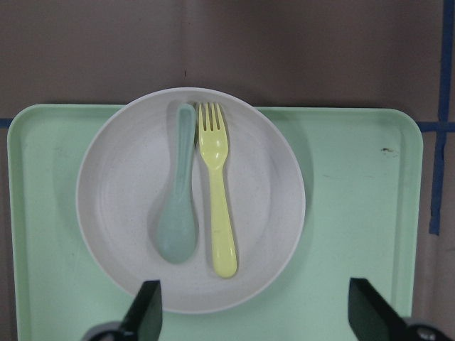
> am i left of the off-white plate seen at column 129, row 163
Nope
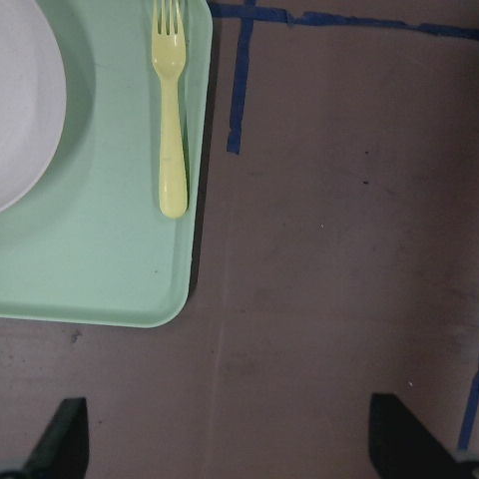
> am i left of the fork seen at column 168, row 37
Nope
